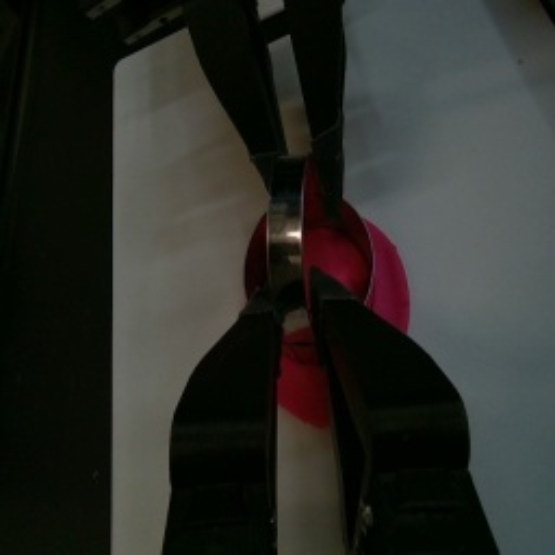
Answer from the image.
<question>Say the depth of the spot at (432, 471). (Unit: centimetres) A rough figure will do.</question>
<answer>7 centimetres.</answer>
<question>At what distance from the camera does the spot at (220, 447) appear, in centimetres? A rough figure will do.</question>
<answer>7 centimetres.</answer>
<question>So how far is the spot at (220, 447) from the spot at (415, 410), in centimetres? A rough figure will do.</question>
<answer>4 centimetres.</answer>
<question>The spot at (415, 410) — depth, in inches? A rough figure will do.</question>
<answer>3 inches.</answer>
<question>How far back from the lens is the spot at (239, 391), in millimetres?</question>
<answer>81 millimetres.</answer>
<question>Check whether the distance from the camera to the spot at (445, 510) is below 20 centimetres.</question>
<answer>Yes.</answer>
